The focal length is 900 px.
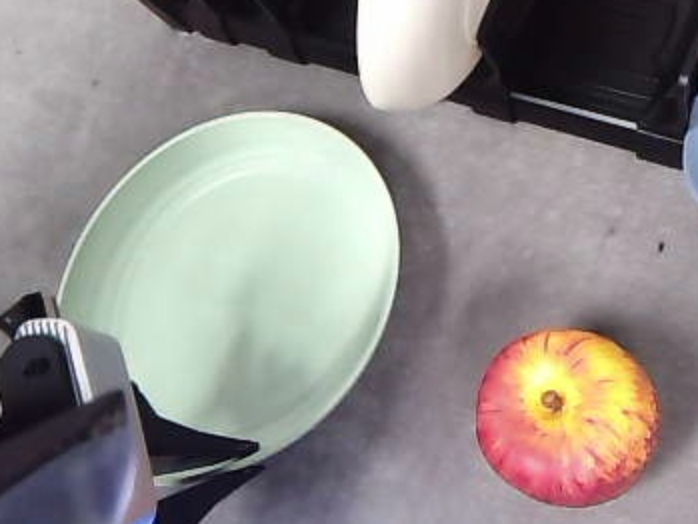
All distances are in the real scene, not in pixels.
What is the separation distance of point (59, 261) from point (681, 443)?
0.364 meters

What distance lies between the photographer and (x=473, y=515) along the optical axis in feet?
1.338

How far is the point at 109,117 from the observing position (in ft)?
1.853

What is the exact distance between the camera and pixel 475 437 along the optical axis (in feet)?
1.369

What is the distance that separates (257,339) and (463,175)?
13.7 centimetres

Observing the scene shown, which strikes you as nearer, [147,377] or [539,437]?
[539,437]

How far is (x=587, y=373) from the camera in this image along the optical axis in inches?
13.24

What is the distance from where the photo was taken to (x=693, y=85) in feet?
1.225

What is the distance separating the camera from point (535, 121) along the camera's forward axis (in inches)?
17.36

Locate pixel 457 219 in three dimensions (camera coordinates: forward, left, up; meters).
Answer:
(0.450, -0.054, 0.022)

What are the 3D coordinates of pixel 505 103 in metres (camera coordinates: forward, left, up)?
(0.433, -0.076, 0.078)

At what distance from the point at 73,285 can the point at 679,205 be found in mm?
320

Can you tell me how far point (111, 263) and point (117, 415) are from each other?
0.409 metres

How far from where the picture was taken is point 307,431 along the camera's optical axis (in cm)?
43.2

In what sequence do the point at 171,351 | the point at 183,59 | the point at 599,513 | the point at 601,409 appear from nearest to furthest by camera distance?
the point at 601,409
the point at 599,513
the point at 171,351
the point at 183,59

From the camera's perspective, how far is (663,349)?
38.9 cm

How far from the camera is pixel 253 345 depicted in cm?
47.8

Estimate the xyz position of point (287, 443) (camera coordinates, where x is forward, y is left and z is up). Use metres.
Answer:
(0.433, 0.029, -0.085)

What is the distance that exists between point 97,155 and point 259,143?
12.2cm

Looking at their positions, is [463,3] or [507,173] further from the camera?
[507,173]

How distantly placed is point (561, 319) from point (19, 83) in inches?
15.28

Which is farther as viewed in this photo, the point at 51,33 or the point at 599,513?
the point at 51,33

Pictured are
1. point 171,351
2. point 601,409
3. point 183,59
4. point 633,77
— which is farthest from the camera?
point 183,59
